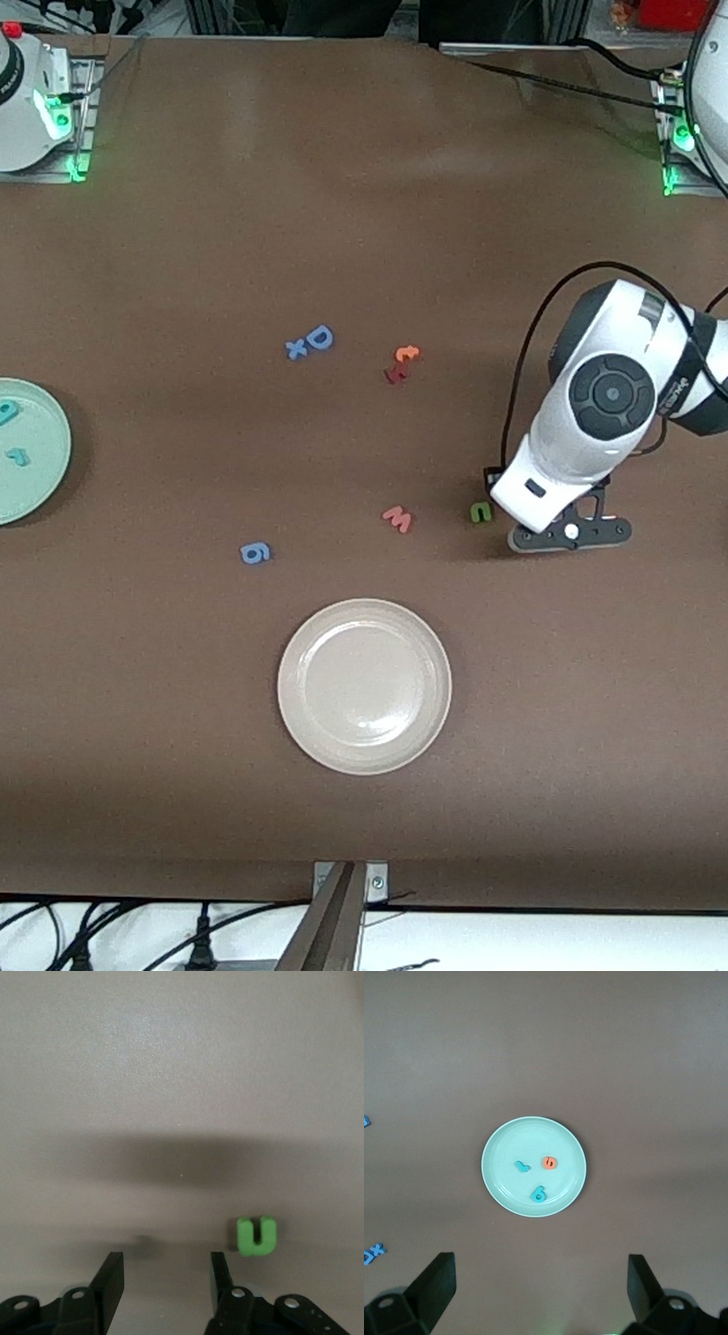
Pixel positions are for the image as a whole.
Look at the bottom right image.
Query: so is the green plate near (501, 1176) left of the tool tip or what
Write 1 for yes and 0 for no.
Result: 1
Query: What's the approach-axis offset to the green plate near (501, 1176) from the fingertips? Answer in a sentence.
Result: Projected onto the approach axis, the distance from the fingertips to the green plate near (501, 1176) comes to 41.5cm.
